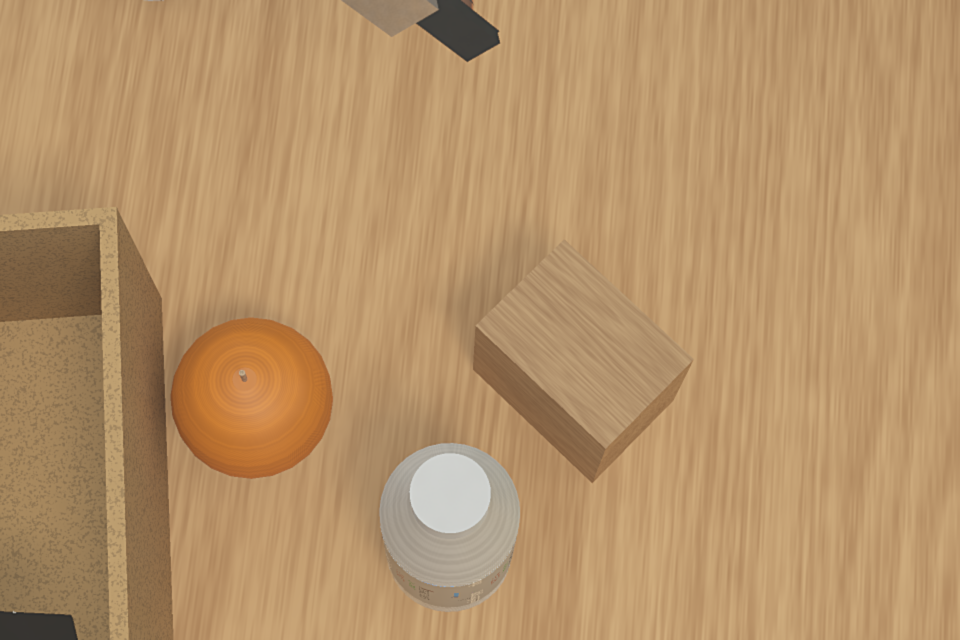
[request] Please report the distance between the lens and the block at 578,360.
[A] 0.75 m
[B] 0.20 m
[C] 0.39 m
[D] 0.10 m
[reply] A
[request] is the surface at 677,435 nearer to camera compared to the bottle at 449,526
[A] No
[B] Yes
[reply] A
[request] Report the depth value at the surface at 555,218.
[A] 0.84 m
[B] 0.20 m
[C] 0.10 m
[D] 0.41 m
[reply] A
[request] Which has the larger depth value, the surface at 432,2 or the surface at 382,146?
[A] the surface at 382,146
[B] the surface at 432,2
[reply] A
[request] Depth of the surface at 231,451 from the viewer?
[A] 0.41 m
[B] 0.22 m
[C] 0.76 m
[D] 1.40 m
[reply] C
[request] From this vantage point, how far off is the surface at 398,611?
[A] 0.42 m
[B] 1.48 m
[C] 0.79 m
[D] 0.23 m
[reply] C
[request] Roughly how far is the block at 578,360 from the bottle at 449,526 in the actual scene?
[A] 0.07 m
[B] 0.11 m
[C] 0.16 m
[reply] B
